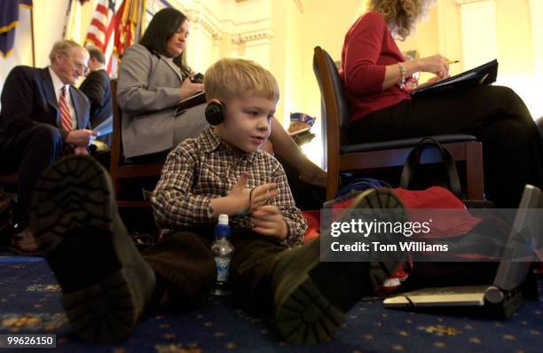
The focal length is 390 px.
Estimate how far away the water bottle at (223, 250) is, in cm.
78.7
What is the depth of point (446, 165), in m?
1.12
